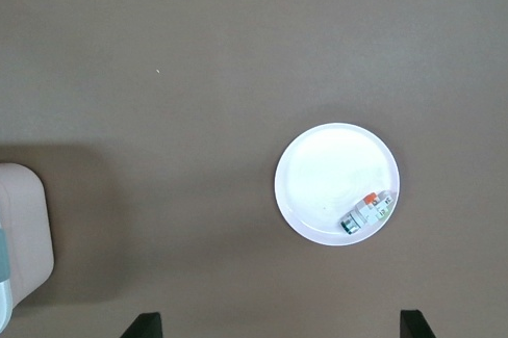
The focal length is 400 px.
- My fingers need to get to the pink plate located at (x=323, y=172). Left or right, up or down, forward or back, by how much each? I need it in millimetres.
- I'd say 37 mm to the right, 8 mm up and 446 mm forward.
